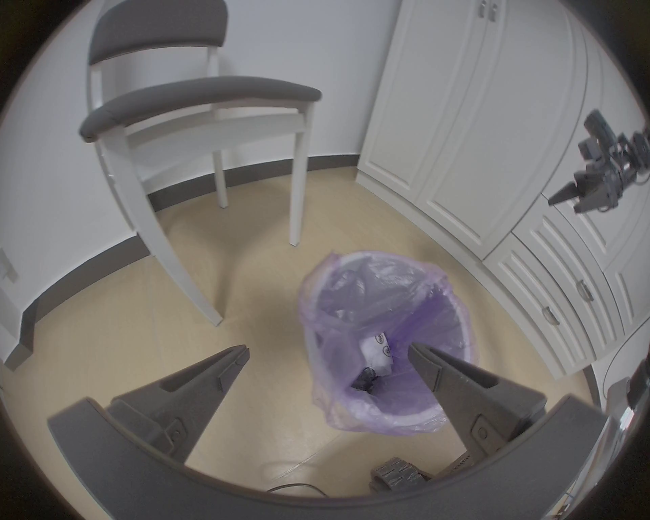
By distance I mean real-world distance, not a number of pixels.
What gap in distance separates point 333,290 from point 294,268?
30.1 cm

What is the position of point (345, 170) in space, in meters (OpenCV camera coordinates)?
(0.144, -0.618, 1.106)

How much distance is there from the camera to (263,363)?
0.338 metres

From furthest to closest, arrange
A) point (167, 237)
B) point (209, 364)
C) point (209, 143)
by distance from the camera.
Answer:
1. point (167, 237)
2. point (209, 143)
3. point (209, 364)

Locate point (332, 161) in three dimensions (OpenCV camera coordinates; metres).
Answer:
(0.054, -0.646, 1.047)

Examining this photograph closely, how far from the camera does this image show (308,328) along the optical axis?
0.575ft

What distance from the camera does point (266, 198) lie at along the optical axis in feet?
2.412

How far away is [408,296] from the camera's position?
0.258 metres

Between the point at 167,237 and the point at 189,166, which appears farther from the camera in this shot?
the point at 189,166

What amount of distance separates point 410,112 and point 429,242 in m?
0.588

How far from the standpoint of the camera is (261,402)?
0.931 ft

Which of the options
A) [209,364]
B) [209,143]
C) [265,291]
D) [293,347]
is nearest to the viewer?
[209,364]

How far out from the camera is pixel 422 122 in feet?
1.786

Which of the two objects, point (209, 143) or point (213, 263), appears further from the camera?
point (213, 263)

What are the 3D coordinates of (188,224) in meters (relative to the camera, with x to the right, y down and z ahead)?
(-0.523, -0.141, 0.560)

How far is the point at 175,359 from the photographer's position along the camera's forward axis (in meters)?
0.290

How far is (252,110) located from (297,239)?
61.5cm

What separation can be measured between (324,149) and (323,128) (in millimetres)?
131

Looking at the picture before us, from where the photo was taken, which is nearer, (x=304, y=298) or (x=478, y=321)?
(x=304, y=298)

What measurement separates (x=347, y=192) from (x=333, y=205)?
0.170 m

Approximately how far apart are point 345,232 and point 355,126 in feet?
2.610

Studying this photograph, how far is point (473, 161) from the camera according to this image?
0.469 m

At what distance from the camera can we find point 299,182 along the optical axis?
1.352 feet
